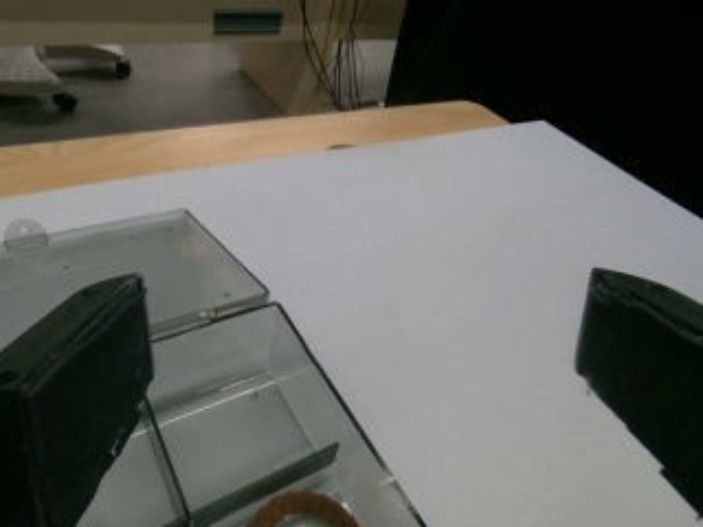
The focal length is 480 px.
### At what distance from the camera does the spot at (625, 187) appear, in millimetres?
468 millimetres

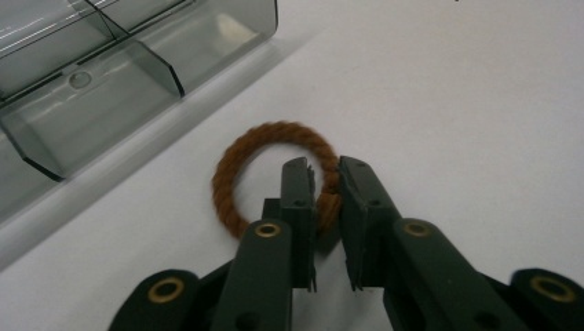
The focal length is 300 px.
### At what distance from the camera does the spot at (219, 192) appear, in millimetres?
116 millimetres

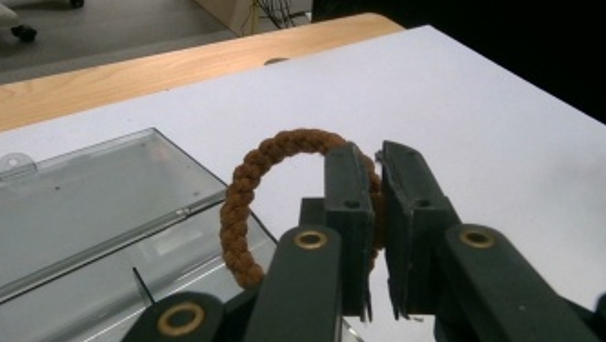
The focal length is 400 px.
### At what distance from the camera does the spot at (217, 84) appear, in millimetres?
380 millimetres

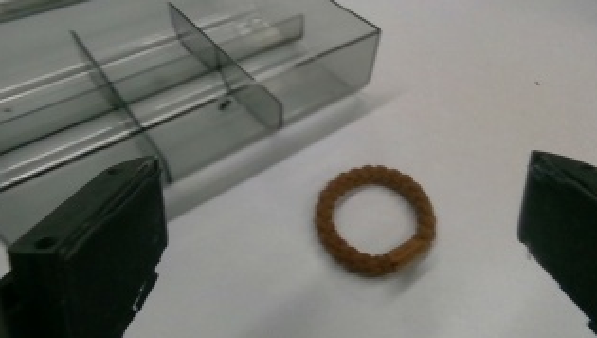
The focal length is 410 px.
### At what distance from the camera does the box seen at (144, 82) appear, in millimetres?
210 millimetres

